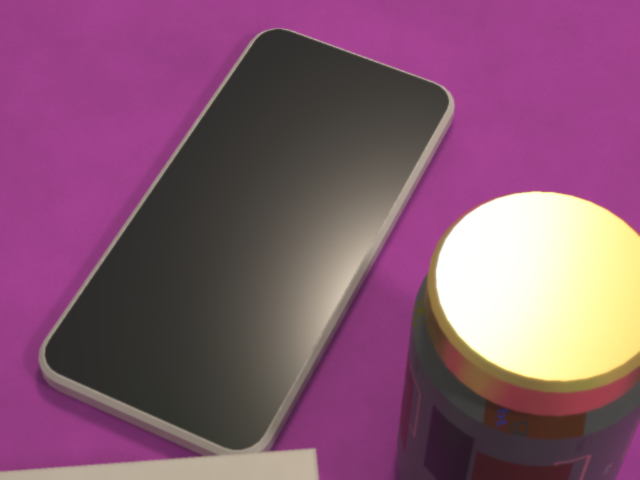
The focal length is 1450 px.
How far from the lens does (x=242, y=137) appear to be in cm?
47.7

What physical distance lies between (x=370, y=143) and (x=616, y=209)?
0.273 ft

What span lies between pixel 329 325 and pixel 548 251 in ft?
0.347

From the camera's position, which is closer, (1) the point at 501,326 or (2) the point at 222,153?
(1) the point at 501,326

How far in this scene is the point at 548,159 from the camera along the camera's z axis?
484 millimetres

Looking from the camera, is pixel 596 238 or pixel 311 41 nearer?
pixel 596 238

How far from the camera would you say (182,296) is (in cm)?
44.1

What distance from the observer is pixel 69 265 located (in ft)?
1.499

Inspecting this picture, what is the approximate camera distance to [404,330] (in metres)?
0.445

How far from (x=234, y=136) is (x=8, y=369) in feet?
0.351

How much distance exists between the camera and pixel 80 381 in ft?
1.389

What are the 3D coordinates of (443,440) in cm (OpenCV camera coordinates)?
(3.1, 5.0, 36.2)

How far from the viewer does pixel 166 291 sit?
0.442 m

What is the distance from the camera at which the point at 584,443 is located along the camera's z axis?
345 mm

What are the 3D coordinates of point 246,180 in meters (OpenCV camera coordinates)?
(-0.024, -0.019, 0.467)

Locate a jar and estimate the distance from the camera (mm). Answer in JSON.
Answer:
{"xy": [525, 345], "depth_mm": 332}

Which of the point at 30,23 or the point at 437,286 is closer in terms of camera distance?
the point at 437,286
